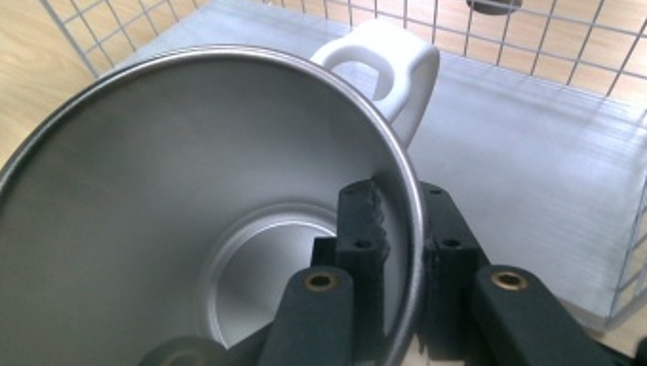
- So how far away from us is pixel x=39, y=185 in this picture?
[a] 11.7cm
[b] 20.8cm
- [a] 11.7cm
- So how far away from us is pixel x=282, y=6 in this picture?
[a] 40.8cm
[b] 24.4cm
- [a] 40.8cm
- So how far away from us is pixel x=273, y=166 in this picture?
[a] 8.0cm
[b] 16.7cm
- [b] 16.7cm
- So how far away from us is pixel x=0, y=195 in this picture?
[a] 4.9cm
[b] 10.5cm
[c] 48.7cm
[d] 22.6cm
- [b] 10.5cm
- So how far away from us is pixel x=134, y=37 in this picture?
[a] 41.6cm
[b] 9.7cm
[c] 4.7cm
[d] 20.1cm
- [a] 41.6cm
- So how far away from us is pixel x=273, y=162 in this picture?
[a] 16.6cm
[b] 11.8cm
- [a] 16.6cm
